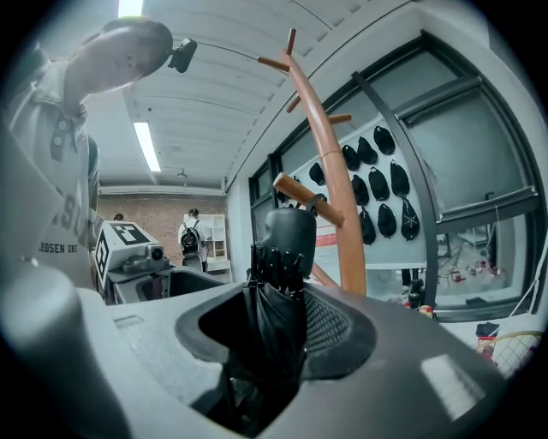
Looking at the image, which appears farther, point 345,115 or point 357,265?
point 345,115

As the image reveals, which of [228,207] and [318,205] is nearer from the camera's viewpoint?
[318,205]

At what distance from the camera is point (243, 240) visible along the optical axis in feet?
8.381

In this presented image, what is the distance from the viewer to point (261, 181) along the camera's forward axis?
2.695 meters

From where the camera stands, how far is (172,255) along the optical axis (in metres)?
2.576

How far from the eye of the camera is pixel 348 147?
1005mm

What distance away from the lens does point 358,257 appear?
12.7cm

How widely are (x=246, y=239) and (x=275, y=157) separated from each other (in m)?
1.673

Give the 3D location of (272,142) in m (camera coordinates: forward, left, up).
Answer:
(1.826, 0.023, 1.183)

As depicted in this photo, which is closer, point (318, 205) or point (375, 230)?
point (318, 205)

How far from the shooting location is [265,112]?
4.916 feet

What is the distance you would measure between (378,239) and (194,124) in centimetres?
259.2

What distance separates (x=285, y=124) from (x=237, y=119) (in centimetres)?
71.5

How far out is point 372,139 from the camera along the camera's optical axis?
0.832m

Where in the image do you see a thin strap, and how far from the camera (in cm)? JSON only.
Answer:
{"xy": [318, 203], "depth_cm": 13.6}

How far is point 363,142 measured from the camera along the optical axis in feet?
2.801

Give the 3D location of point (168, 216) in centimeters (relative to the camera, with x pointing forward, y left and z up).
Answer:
(267.7, 263.0, 6.7)

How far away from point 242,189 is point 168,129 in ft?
5.842
